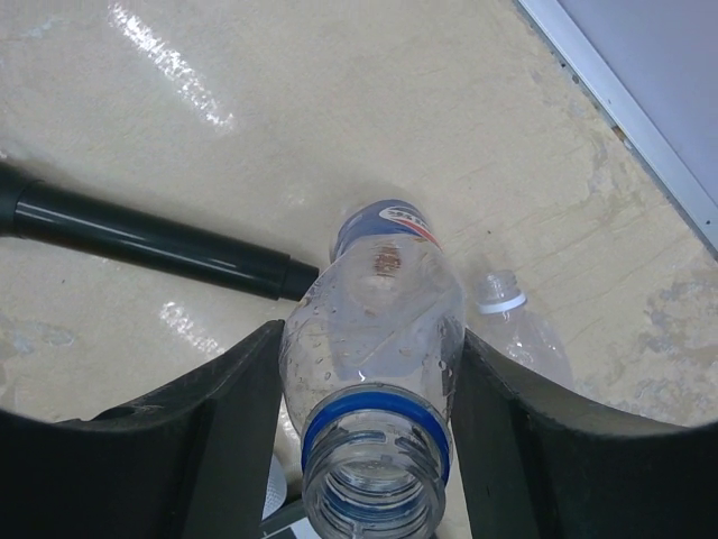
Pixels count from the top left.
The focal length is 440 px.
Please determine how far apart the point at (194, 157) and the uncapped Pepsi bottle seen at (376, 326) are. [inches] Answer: 8.5 in
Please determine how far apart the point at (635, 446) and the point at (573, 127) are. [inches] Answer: 12.3 in
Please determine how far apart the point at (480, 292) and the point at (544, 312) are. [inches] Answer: 2.7 in
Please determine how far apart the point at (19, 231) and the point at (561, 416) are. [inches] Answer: 11.6 in
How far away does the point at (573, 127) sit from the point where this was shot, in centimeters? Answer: 30.8 cm
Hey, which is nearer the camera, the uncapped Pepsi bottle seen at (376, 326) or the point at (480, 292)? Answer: the uncapped Pepsi bottle seen at (376, 326)
